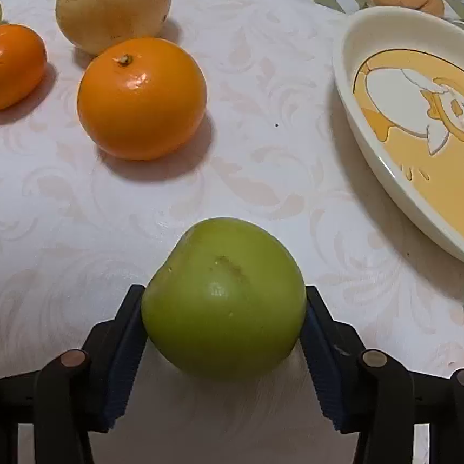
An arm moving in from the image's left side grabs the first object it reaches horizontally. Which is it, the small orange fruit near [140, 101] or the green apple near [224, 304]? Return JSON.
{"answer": "the small orange fruit"}
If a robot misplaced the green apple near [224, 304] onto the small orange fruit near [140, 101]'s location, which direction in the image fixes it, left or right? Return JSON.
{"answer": "right"}
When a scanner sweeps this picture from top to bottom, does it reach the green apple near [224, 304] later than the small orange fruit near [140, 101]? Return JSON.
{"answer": "yes"}
